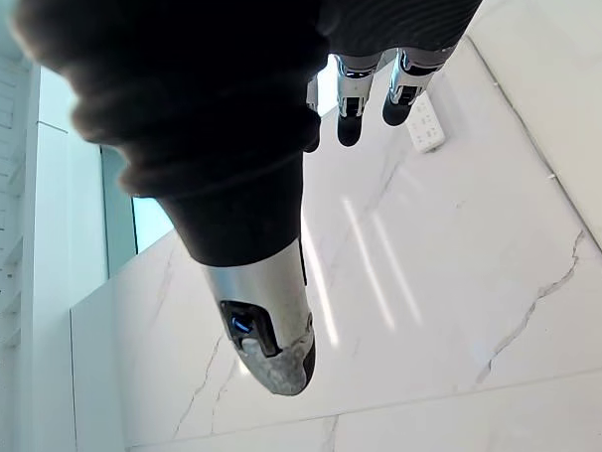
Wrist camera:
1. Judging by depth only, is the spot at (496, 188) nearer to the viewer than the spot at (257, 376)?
no
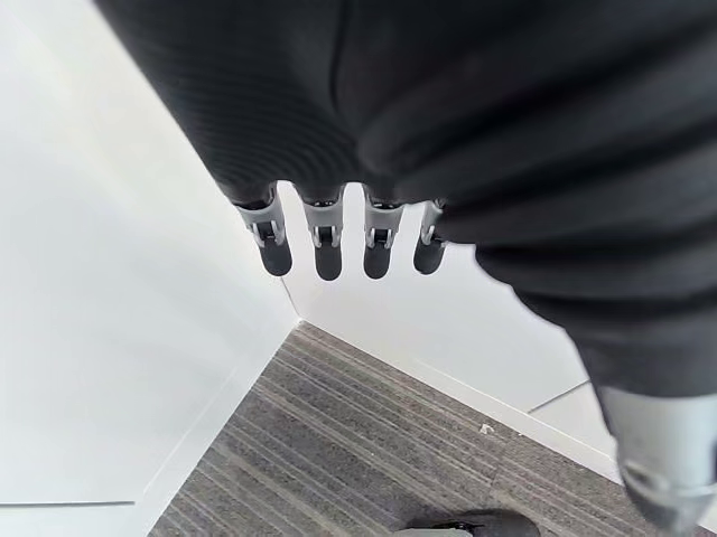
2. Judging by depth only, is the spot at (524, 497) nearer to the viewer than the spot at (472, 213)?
no
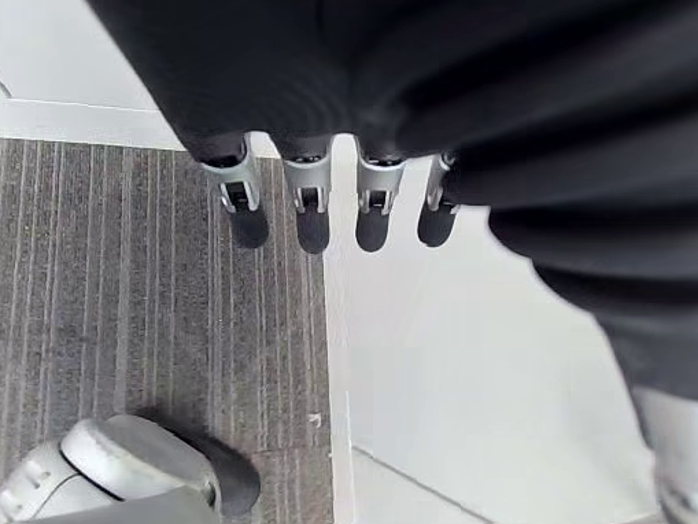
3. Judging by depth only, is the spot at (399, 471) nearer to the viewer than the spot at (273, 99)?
no
